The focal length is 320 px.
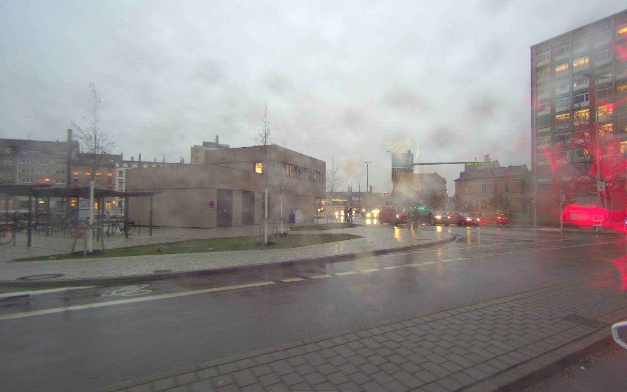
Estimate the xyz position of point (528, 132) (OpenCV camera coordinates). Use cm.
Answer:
(4875, -1459, 7386)

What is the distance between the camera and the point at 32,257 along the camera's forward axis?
33.6 feet

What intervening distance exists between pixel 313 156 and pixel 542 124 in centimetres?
6063

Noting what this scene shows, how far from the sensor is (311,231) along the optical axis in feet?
69.4

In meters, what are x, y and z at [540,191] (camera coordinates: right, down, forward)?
(42.68, -1.20, 60.93)

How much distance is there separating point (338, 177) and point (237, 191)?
332 inches

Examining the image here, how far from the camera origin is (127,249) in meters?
12.3

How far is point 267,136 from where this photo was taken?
1366 cm

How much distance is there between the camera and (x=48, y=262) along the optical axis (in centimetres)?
885

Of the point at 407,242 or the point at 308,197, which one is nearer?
the point at 407,242

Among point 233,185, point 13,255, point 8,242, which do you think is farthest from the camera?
point 233,185

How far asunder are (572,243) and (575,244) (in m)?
0.18

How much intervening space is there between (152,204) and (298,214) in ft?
48.4

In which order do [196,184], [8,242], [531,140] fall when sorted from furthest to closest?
[531,140] → [196,184] → [8,242]

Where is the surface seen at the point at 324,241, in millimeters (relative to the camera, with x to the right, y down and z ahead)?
(348, 1782, 13721)

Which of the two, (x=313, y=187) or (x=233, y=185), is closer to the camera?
(x=233, y=185)

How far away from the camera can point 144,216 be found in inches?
1023

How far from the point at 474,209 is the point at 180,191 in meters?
52.5

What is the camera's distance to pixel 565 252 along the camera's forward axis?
2553 cm

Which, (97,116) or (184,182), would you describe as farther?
(184,182)

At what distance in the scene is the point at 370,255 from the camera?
1026 centimetres

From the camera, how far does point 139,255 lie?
9750 millimetres

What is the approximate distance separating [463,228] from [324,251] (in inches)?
2231
